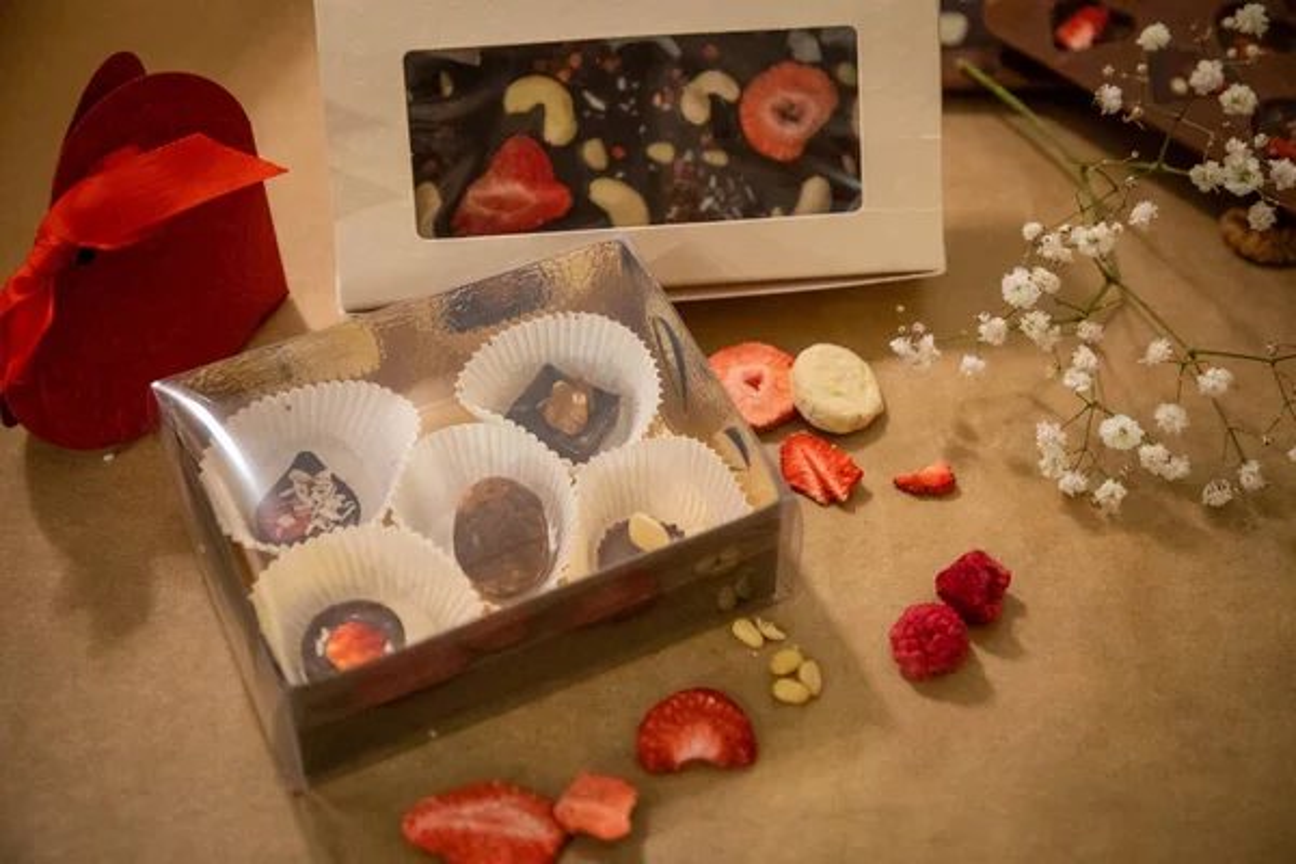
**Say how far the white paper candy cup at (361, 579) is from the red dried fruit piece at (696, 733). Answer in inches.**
Close to 3.5 in.

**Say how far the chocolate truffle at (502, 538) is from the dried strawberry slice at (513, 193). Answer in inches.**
Close to 4.2 in.

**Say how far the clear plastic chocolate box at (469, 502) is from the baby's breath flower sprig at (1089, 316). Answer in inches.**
Close to 7.7 in.

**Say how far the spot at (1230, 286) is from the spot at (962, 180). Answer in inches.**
Close to 3.4 in.

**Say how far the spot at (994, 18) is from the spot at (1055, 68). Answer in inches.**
Close to 1.0 in.

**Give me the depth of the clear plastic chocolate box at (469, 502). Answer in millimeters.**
Around 542 mm.

